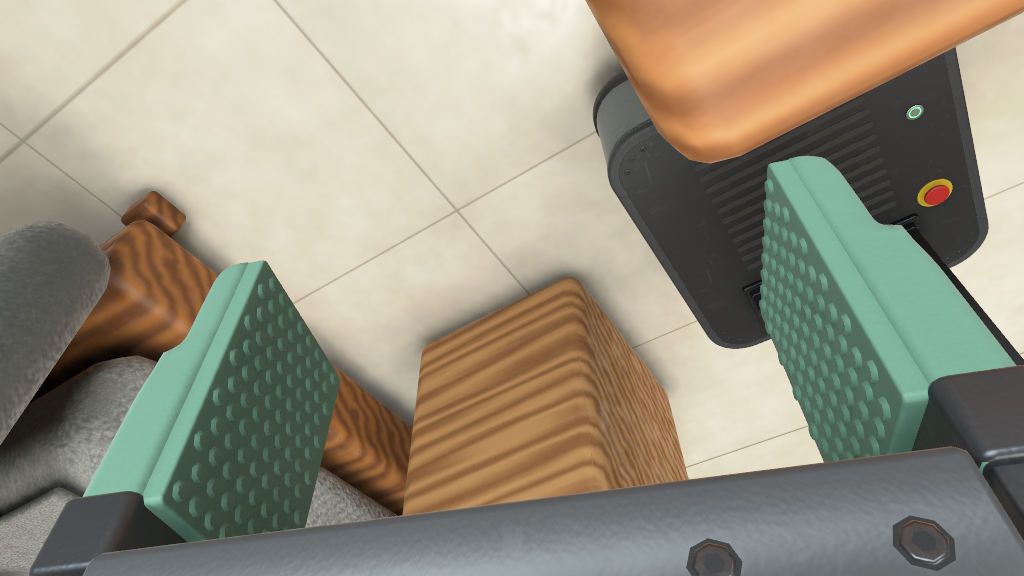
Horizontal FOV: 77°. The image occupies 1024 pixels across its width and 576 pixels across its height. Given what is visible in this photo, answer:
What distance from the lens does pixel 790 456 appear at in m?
1.842

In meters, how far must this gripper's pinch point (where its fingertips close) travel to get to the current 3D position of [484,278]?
1.243

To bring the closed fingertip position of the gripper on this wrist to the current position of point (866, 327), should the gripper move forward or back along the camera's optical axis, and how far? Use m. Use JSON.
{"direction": "back", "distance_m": 0.049}

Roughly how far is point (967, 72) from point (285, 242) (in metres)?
1.276

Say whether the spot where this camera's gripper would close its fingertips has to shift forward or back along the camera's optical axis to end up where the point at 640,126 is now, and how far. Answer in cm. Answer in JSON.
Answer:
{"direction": "forward", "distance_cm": 74.6}

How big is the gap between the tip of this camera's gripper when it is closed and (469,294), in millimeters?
1275

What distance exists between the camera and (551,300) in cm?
132.3

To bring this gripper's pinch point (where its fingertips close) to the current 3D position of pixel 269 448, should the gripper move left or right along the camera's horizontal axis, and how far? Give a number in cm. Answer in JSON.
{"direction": "left", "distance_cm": 4.5}

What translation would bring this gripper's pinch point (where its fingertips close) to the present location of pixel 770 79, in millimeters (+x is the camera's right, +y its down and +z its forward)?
(111, -91, 149)

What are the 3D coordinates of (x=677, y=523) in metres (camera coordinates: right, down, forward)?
(0.016, 0.023, 0.062)

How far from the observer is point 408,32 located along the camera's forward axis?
1.024 m

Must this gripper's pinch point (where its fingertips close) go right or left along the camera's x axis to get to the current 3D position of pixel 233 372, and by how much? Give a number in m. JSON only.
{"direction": "left", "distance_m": 0.049}

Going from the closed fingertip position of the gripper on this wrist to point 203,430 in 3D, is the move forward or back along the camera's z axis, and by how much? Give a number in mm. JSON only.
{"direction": "back", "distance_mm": 33}

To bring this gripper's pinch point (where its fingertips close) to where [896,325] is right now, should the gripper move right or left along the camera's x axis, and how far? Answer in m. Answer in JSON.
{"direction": "right", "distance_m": 0.046}

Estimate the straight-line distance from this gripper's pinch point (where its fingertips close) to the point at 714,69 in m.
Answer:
0.193

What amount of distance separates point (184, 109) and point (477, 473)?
2.657 feet

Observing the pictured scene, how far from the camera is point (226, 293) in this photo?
118 millimetres

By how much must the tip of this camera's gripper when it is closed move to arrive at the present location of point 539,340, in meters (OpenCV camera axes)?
(0.052, 0.104, 1.133)

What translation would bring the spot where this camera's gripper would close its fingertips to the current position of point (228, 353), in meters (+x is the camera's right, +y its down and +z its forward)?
(-0.050, 0.011, -0.023)

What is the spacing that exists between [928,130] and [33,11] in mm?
1331
